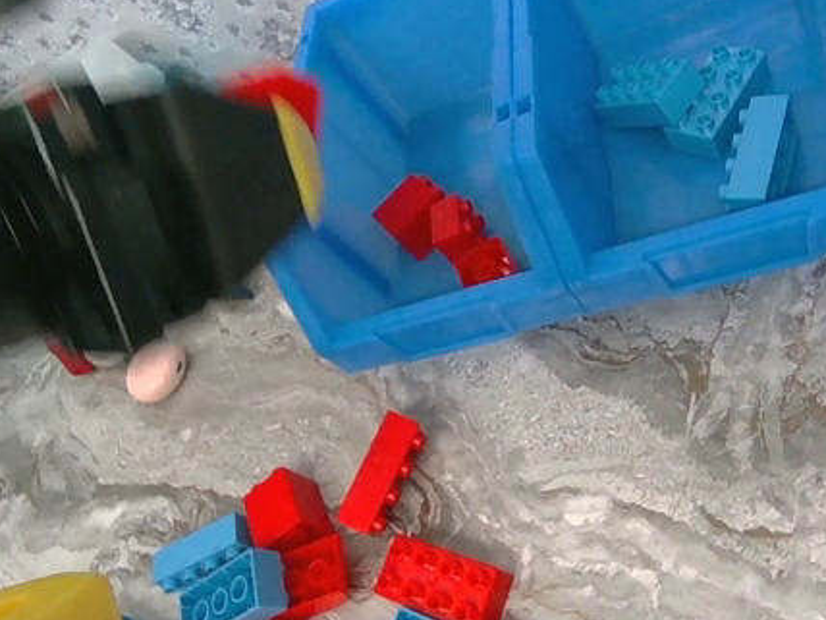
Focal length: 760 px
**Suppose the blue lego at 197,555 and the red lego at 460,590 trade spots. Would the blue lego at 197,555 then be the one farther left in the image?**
no

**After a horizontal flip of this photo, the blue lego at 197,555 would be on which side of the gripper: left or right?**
right

